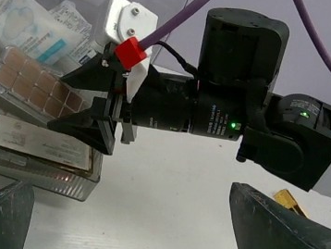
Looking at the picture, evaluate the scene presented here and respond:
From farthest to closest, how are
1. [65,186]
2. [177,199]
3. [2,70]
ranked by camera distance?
[177,199]
[65,186]
[2,70]

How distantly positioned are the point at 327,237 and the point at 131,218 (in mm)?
467

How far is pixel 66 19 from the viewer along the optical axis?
0.49 metres

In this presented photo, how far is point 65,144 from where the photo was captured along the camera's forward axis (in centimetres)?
45.5

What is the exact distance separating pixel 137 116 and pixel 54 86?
123mm

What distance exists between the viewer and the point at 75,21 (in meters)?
0.49

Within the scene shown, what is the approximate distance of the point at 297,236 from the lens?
88mm

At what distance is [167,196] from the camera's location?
0.60m

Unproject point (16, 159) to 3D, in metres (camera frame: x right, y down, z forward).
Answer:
(-0.170, 0.040, 0.403)

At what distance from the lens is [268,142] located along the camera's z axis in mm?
307

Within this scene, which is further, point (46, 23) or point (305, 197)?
point (305, 197)

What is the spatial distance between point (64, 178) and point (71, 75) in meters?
0.12

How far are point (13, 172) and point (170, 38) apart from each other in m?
0.51

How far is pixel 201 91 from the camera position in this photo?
32.7 centimetres

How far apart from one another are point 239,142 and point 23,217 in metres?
0.71

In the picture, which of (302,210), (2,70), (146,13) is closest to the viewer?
(146,13)

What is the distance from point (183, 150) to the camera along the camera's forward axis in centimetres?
69.9

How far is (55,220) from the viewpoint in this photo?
46.9 cm

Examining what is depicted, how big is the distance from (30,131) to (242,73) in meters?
0.27

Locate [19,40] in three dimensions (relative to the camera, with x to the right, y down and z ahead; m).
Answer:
(-0.179, -0.103, 0.442)

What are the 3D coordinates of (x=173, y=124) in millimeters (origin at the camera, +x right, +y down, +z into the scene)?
(7, 0, 341)

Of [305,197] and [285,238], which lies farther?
[305,197]

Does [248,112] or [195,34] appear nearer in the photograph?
[248,112]
